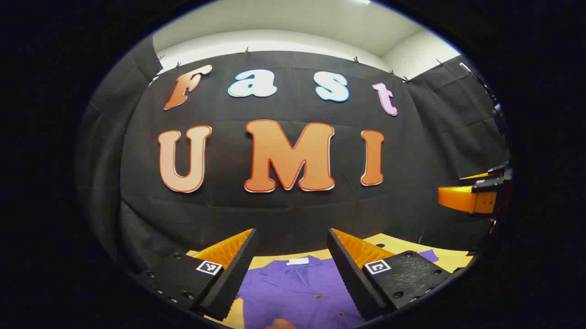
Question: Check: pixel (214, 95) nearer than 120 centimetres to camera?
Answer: Yes

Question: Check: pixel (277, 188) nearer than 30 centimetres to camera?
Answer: No

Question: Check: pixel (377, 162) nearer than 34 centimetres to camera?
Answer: No

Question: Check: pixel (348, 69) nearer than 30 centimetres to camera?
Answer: No

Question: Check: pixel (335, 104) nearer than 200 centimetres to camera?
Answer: Yes

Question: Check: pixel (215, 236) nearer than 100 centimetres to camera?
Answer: Yes

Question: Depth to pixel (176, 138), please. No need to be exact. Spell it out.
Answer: Fifty-eight centimetres

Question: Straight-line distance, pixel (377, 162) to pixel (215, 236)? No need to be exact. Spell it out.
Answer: Ninety-nine centimetres

